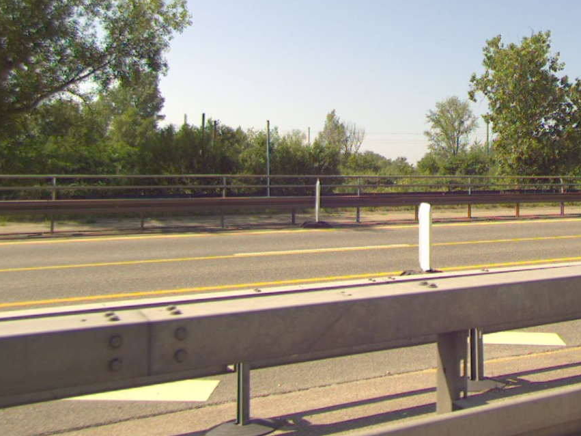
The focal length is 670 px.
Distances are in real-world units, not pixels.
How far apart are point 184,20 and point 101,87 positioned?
12.5 ft

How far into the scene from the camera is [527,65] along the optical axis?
2960cm

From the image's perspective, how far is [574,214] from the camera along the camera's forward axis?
21202 mm

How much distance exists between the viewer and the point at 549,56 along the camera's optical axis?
29223 mm

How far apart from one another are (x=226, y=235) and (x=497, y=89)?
19.4 metres

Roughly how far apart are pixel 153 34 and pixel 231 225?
8.33 m

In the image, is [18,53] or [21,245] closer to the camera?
[21,245]

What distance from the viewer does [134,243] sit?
14.4 meters

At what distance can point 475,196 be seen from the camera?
20860mm

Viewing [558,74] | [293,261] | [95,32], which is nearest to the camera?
[293,261]

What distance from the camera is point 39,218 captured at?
1833 centimetres

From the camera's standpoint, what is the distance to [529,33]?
95.5ft

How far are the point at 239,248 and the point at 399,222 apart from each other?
20.8ft

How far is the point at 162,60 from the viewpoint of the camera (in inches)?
897

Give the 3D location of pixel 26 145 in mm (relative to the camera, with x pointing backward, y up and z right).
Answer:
(-25522, 2556, -9297)

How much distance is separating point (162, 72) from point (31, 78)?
7054 mm

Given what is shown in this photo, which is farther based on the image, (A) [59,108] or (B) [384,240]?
(A) [59,108]

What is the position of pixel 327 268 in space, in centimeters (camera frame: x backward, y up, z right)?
(-1141, -80, 64)

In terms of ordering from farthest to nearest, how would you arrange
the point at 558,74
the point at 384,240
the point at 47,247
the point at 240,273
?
1. the point at 558,74
2. the point at 384,240
3. the point at 47,247
4. the point at 240,273

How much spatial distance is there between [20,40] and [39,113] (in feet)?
8.28

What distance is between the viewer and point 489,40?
1256 inches

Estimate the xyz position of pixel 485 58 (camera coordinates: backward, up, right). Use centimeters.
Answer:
(-3221, 763, 975)
